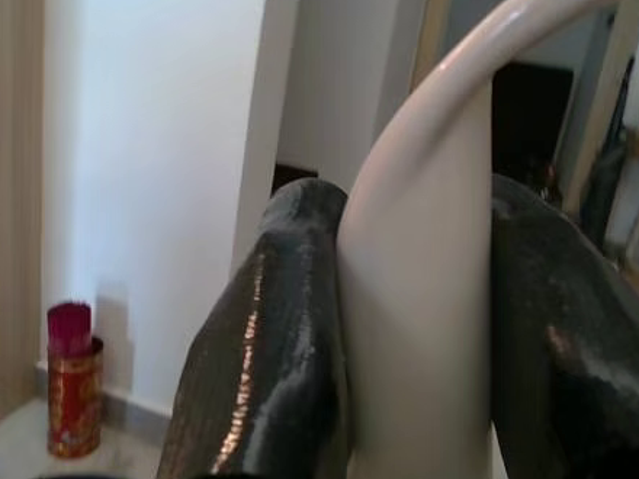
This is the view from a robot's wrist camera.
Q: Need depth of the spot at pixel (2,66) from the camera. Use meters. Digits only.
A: 0.995
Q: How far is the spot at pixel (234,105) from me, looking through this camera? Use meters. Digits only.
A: 0.983
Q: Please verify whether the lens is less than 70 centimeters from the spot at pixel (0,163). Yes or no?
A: No.
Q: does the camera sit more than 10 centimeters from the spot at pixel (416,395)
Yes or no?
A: No.
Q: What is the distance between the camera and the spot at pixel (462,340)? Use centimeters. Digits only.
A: 7.2
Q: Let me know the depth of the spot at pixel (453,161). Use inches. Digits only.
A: 2.6
